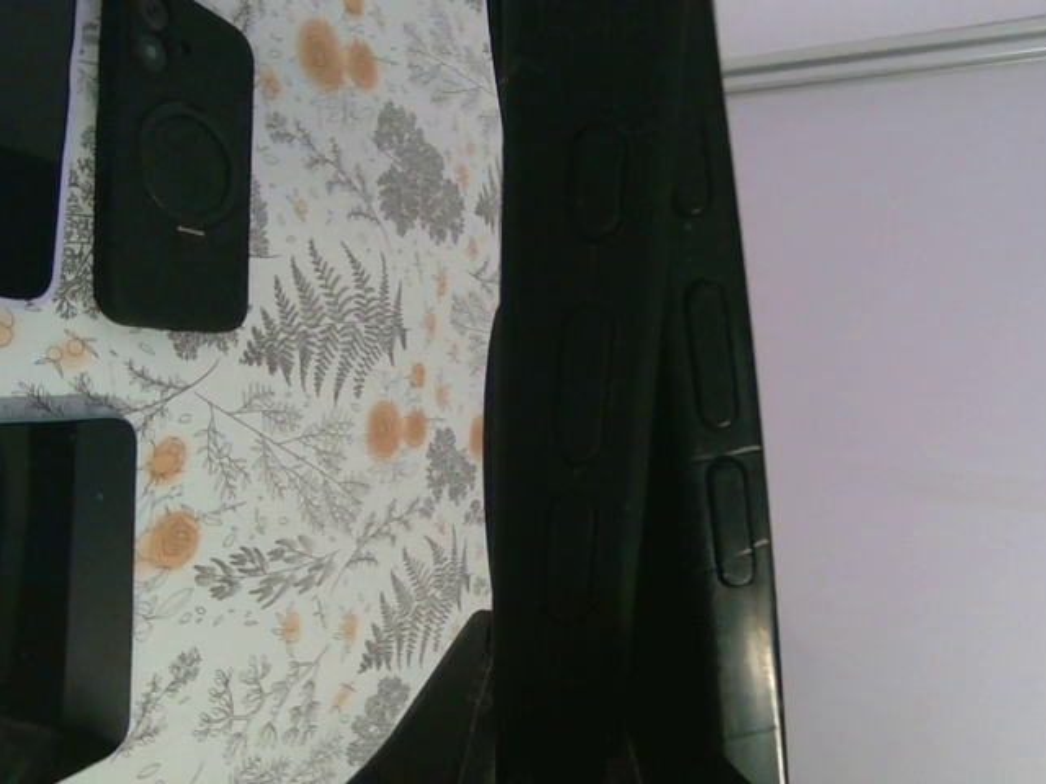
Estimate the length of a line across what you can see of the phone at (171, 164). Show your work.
Actual size: about 7.2 cm
Edge pixels: (97, 163), (249, 167)
Apparent size = sqrt((249 - 97)^2 + (167 - 163)^2) = 152 px
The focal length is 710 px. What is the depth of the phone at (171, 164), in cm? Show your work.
Distance from the camera = focal length * actual size / apparent size = 710 * 7.2 / 152 = 33.6 cm
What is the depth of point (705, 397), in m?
0.058
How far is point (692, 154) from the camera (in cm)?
5.5
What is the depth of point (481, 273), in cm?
61.5
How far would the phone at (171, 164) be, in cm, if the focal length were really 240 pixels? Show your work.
Distance from the camera = focal length * actual size / apparent size = 240 * 7.2 / 152 = 11.4 cm
